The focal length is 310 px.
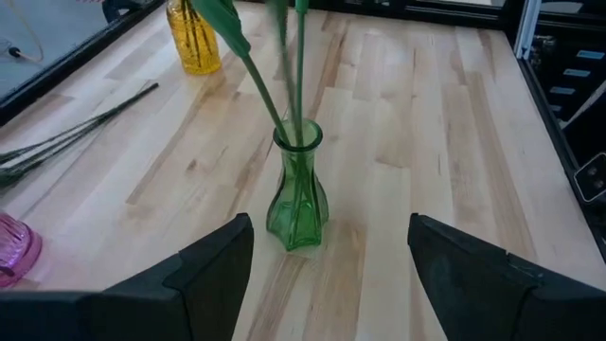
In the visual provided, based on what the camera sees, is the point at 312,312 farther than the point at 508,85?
No

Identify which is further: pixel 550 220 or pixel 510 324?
pixel 550 220

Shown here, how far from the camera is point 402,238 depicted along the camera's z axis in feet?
1.02

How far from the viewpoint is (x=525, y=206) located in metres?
0.34

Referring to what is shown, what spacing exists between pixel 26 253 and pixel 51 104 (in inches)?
10.23

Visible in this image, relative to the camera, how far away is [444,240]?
0.08 meters

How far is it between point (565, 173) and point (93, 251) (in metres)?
0.54

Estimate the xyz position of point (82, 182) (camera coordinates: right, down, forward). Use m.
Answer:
(-0.257, 0.010, 0.350)

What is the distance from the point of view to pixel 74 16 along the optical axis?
2.46m

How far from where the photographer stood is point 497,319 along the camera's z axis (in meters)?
0.07

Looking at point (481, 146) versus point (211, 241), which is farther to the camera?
point (481, 146)

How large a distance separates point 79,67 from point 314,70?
389 mm

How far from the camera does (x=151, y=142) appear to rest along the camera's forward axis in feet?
1.29

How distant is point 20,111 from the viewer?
426mm

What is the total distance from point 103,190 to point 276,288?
0.23m

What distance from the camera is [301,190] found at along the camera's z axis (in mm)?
253

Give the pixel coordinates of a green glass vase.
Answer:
(298, 193)

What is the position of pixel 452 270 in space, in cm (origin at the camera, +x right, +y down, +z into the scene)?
(3.9, 2.6, 8.1)
